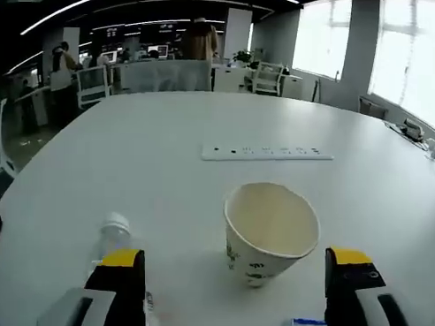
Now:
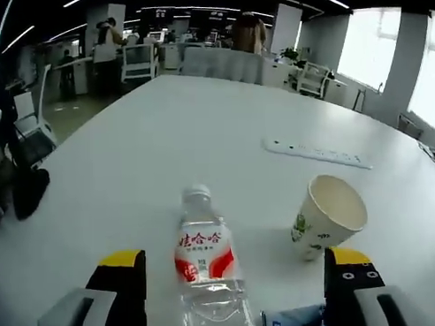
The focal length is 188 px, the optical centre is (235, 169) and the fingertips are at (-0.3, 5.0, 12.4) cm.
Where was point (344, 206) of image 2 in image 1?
[286, 218]
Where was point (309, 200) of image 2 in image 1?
[228, 224]
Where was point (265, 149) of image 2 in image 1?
[203, 159]
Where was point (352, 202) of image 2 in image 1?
[295, 212]
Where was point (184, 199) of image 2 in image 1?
[102, 230]
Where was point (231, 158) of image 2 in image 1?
[165, 176]
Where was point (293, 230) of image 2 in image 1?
[227, 255]
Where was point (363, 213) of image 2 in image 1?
[313, 224]
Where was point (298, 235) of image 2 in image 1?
[231, 262]
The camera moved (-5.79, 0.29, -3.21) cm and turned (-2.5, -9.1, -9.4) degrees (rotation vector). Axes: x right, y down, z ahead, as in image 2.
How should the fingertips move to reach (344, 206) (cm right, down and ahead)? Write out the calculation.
In image 1: (286, 218)
Lens distortion: too large to triangulate
Depth by eye ≈ 17.5 cm
Right of the camera ≈ 11.8 cm
Down from the camera ≈ 4.0 cm
From the fingertips = (right, down, depth) - fingertips = (11.8, 4.0, 17.5) - (-0.3, 5.0, 12.4) = (12.1, -1.0, 5.1) cm
Would the fingertips close on that exact spot? no
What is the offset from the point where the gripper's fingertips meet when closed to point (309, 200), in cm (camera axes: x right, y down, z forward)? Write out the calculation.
In image 1: (228, 224)
Lens distortion: too large to triangulate
Depth by eye ≈ 15.7 cm
Right of the camera ≈ 6.7 cm
Down from the camera ≈ 2.8 cm
From the fingertips = (right, down, depth) - fingertips = (6.7, 2.8, 15.7) - (-0.3, 5.0, 12.4) = (7.0, -2.2, 3.3) cm
Would the fingertips close on that exact spot? no
